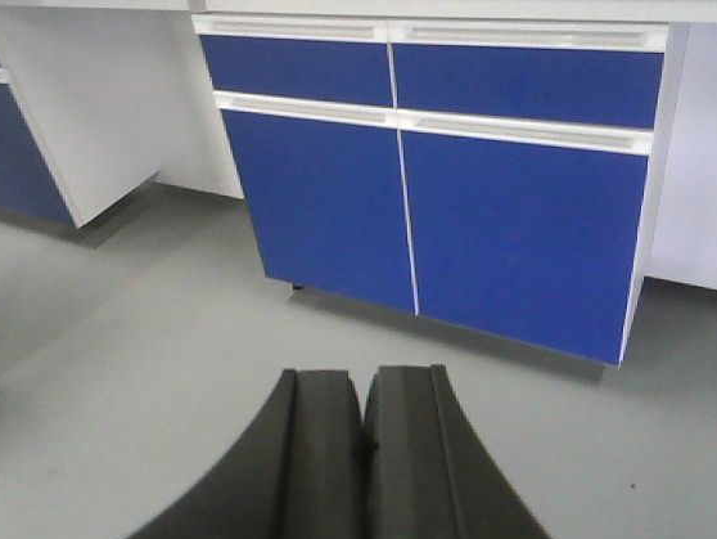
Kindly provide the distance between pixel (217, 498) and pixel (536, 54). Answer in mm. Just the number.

888

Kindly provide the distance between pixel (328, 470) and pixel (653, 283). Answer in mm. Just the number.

1450

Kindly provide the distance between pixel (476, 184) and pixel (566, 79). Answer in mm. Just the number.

231

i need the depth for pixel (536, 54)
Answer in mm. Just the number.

863

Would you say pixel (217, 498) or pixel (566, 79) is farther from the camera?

pixel (566, 79)

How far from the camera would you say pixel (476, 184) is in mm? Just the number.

1039

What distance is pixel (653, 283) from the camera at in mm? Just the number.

1389

